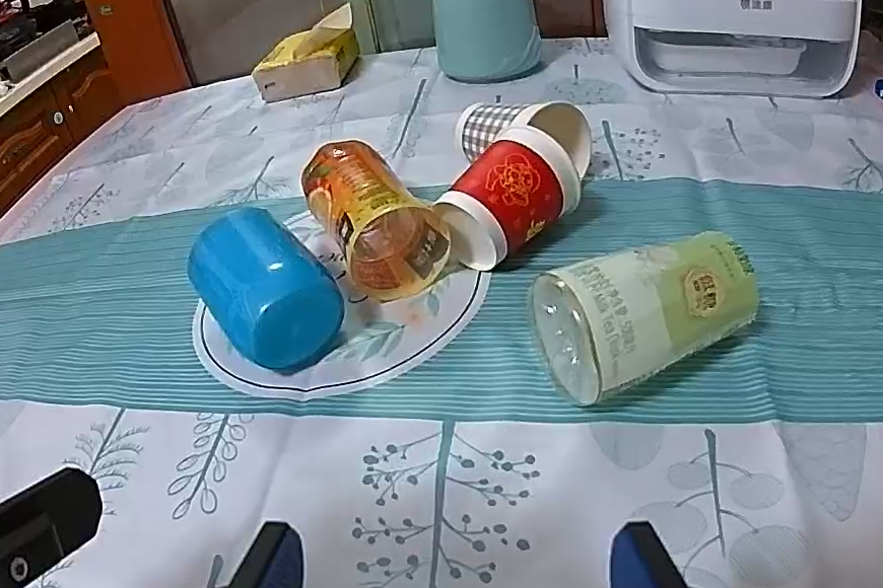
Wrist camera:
- With x increasing toward the image's left edge, which of the red paper cup seen at (518,187) or the blue cup seen at (270,297) has the larger x?
= the blue cup
- After flipping this image so left swaps with right, is the blue cup seen at (270,297) on the left or right?
= right
